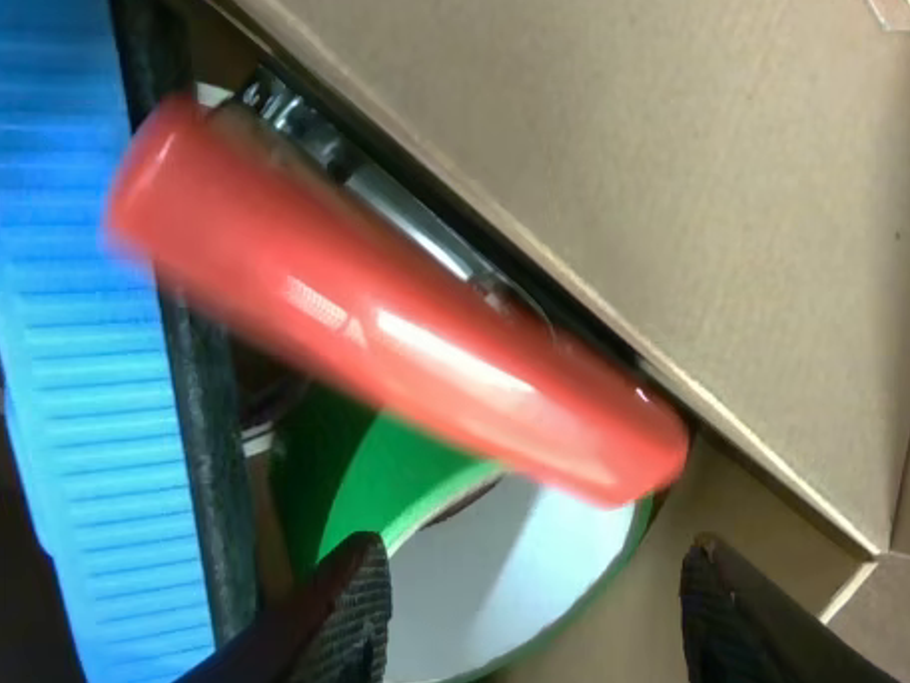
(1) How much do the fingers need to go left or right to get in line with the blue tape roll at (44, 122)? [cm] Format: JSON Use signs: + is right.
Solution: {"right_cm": -6.0}
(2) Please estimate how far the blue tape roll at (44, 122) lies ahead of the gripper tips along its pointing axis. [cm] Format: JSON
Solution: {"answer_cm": 1.1}
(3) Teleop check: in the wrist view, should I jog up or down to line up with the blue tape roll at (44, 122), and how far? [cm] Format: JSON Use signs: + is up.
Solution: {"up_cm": 6.1}
